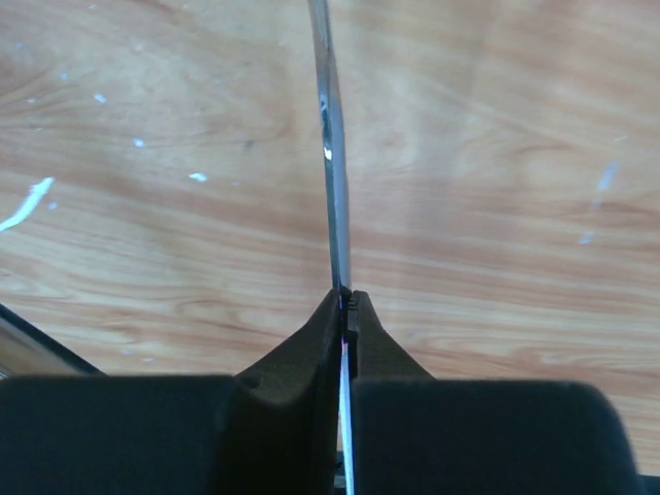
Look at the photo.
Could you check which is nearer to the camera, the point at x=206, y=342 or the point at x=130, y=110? The point at x=130, y=110.
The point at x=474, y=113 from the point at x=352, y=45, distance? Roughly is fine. 61 millimetres.
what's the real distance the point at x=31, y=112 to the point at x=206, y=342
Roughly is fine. 120 millimetres.
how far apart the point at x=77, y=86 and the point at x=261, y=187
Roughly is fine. 79 millimetres.
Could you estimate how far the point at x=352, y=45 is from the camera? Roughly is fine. 180 millimetres.
